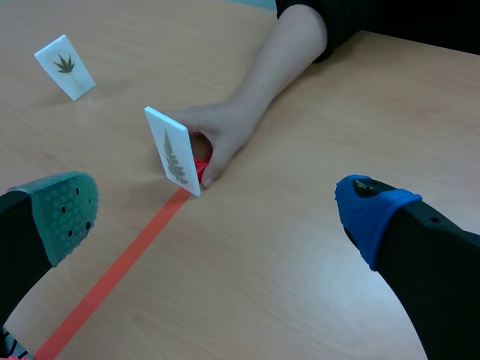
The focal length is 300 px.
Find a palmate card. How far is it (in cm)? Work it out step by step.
Pixel: (58, 59)
Opposite edges: (52, 78), (80, 60)
Span in pixels = sqrt((80 - 52)^2 + (78 - 60)^2) = 33 px
Real span: about 5.7 cm
Depth = focal length * real span / span in pixels = 300 * 5.7 / 33 = 51.8 cm
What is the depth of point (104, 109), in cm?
50.1
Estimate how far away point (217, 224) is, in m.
0.36
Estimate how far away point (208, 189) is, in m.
0.39
